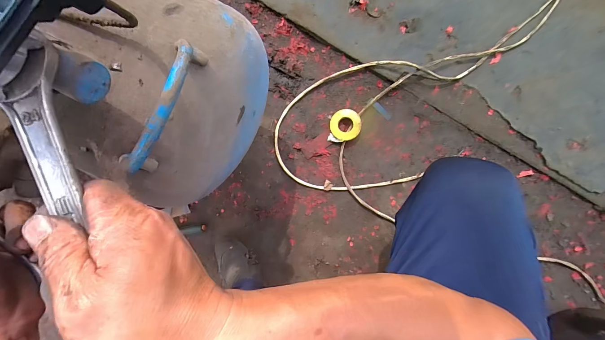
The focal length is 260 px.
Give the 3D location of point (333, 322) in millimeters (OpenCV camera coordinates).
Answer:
(21, 103, 177)

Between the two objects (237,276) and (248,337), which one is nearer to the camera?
(248,337)

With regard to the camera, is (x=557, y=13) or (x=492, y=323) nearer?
(x=492, y=323)

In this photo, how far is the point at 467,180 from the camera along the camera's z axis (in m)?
0.338

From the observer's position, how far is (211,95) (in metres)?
0.289

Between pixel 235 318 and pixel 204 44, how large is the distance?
10.21 inches

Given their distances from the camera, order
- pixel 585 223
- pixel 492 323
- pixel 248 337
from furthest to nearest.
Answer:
pixel 585 223
pixel 492 323
pixel 248 337

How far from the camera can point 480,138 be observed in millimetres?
610

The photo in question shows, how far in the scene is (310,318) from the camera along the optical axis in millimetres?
171

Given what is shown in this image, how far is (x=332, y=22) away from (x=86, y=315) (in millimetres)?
673

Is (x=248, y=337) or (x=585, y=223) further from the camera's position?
(x=585, y=223)

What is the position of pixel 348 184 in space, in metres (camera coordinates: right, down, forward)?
(0.111, 0.034, 0.638)

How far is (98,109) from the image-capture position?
0.259m

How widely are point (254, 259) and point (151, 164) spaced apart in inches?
17.30

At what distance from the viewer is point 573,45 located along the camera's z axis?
61.0 centimetres

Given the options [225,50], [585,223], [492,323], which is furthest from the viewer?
[585,223]

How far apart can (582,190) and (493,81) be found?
0.313 metres

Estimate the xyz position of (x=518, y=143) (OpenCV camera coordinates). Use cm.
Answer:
(49.6, -6.1, 60.1)

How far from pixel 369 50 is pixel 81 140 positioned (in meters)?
0.572

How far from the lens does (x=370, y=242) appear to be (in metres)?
0.642

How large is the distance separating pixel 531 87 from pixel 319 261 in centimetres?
66.3

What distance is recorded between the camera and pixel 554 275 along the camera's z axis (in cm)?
60.8

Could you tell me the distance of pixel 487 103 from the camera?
59.8 centimetres
